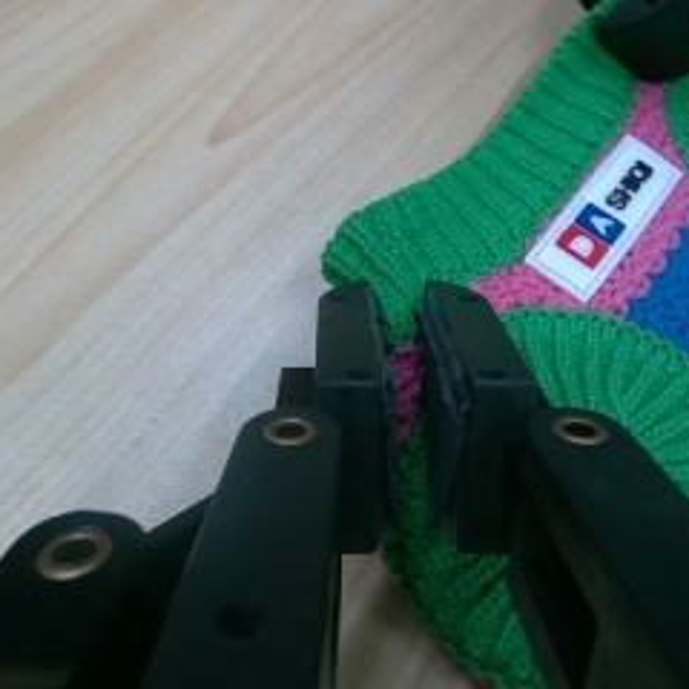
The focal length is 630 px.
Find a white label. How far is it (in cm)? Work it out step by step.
Location: (587, 236)
Opposite edges: (576, 195), (632, 240)
Apparent size = sqrt((632 - 576)**2 + (240 - 195)**2) = 72 px
Physical size ~ 1.3 cm
Distance from the camera = focal length * physical size / apparent size = 630 * 1.3 / 72 = 11.4 cm
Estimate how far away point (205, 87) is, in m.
0.147
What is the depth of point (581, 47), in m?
0.126
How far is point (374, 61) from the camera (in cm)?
15.2
